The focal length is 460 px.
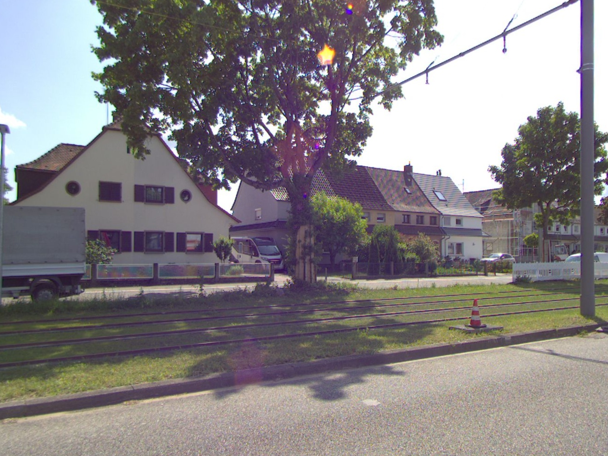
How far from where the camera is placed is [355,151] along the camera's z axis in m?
19.8

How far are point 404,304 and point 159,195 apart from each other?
1989cm

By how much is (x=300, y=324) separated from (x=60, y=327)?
4852 millimetres

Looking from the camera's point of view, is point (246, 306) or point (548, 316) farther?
point (246, 306)

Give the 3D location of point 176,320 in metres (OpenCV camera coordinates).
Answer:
(-2.82, 1.97, 9.93)

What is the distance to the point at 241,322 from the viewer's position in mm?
9533

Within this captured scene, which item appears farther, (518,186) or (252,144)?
(518,186)

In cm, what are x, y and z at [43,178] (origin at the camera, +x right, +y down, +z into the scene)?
(-1431, -259, 2483)

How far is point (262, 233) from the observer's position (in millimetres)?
35882

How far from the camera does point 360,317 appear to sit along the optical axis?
10.6 metres

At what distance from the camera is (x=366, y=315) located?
10894 mm

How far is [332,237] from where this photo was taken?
34167 mm

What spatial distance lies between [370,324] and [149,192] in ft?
94.4

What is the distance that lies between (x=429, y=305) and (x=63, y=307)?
9.70m

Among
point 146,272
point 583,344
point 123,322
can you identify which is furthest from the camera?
point 146,272

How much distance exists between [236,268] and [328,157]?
40.3ft

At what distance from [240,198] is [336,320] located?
113 ft

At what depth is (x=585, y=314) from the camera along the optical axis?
35.2 ft

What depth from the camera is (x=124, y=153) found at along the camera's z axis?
27365mm

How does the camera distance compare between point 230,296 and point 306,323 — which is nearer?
point 306,323

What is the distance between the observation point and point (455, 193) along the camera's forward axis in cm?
5290

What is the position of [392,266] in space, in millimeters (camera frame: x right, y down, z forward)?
(5929, 2465, 30859)

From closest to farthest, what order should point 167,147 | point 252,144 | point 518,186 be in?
1. point 252,144
2. point 518,186
3. point 167,147
